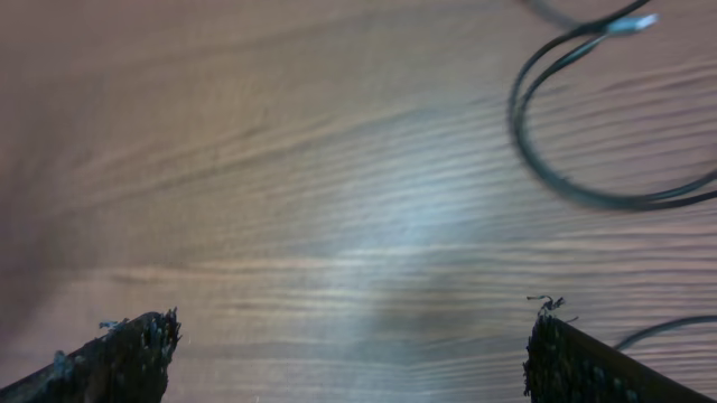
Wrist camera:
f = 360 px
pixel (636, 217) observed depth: 27 centimeters
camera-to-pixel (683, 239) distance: 26 centimeters
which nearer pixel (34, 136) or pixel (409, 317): pixel (409, 317)
